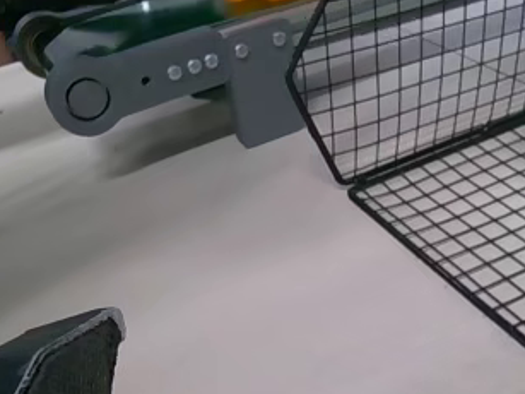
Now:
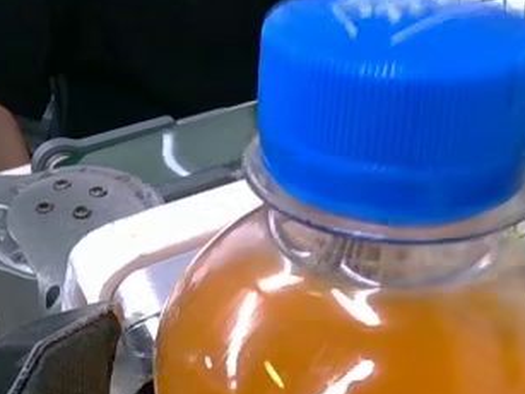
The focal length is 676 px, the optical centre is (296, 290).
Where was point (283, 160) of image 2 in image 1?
moved
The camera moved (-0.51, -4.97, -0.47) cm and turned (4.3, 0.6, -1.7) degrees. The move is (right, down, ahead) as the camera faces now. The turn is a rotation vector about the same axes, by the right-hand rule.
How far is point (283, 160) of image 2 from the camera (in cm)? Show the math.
Match in image 1: it moved, so can't triangulate
Depth by eye ~ 7.0 cm
